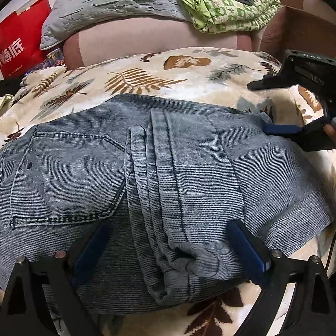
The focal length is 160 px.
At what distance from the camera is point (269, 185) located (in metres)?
0.117

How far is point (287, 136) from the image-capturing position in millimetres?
165

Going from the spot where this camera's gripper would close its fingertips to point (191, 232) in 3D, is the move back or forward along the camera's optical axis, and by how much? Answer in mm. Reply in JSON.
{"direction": "back", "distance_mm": 34}

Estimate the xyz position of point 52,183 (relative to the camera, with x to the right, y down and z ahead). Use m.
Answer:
(-0.102, 0.012, 0.112)

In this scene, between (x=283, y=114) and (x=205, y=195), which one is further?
(x=283, y=114)

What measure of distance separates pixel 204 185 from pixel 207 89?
0.195m

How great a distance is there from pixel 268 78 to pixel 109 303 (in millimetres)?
238

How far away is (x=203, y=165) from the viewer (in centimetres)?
12.4

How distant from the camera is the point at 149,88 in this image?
25.1 cm

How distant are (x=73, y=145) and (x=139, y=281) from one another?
0.467 ft

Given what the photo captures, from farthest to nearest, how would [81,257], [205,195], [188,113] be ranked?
[188,113] → [205,195] → [81,257]

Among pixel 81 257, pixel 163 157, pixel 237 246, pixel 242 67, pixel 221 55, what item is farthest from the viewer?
pixel 221 55

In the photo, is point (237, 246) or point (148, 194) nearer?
point (237, 246)

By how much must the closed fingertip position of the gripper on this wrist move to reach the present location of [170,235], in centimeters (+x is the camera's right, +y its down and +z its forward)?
(0.3, -0.1, -3.6)

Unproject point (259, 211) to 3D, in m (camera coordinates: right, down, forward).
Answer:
(0.070, 0.032, 0.105)

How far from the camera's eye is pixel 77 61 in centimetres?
44.2

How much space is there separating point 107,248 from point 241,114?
20.7cm

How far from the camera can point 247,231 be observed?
0.085 metres

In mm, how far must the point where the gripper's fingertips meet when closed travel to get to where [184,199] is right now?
33

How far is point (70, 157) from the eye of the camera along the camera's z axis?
0.136 meters

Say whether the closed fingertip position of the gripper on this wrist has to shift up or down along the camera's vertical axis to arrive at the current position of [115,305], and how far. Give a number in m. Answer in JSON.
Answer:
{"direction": "down", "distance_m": 0.042}

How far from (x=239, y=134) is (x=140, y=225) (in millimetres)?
131

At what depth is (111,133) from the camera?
0.169 metres

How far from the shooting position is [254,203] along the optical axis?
0.354 ft

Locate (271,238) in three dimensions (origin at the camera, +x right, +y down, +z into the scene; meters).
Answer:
(0.073, 0.048, 0.086)

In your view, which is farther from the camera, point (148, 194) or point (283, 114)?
point (283, 114)

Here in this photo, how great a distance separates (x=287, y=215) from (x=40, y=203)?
0.200 m
